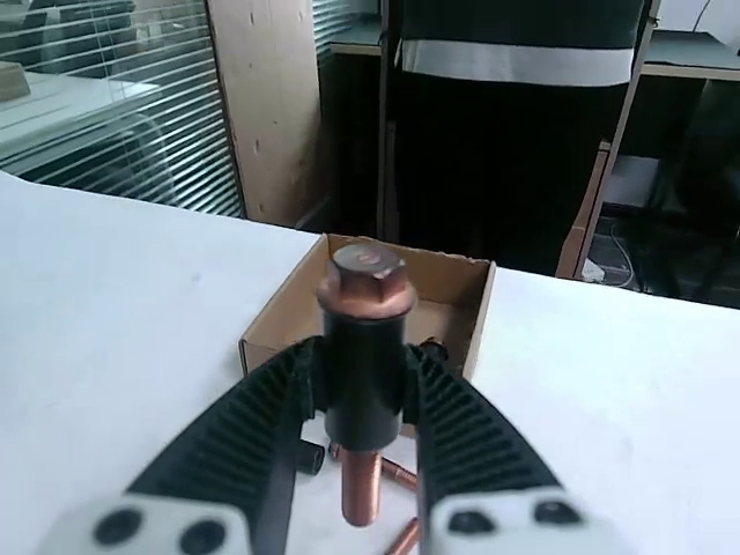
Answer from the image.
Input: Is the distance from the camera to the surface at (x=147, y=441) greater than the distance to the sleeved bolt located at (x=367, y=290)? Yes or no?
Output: Yes.
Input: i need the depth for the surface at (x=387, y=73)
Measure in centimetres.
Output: Approximately 108.2 cm.
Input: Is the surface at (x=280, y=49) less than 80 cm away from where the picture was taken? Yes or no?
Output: No.
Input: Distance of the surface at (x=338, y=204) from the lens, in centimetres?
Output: Maybe 173.5 cm.
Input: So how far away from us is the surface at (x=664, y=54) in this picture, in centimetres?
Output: Depth: 136.3 cm.
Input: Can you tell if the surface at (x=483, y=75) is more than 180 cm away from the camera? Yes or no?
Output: No.
